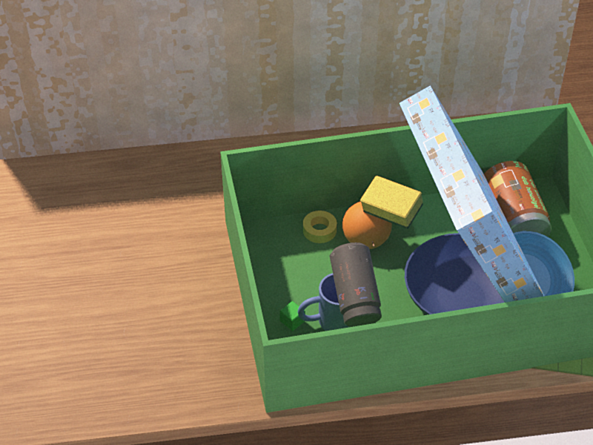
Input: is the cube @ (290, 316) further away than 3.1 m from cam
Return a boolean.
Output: False
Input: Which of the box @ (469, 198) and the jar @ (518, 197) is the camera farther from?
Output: The jar
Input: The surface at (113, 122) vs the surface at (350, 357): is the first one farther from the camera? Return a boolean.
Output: True
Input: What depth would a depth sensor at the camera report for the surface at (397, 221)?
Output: 1.95 m
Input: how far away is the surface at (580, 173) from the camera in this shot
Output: 2.02 m
